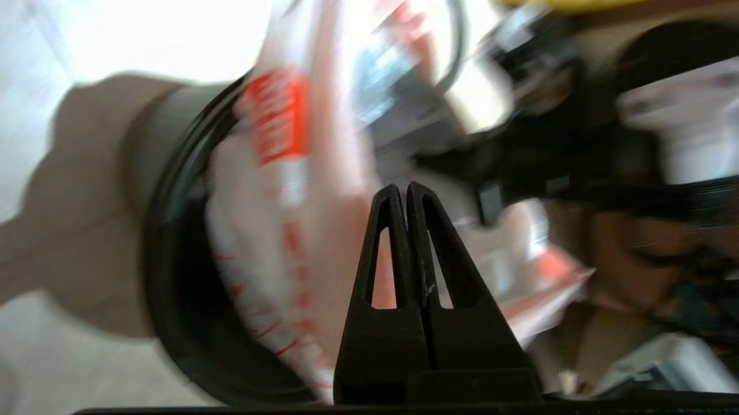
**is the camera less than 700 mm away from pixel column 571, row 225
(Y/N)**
N

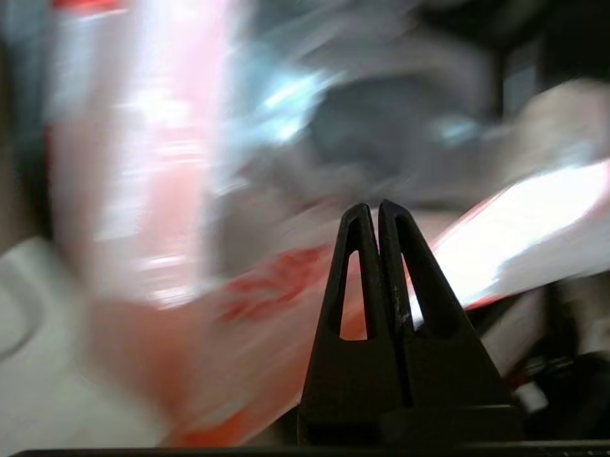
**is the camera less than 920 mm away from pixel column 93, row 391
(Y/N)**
Y

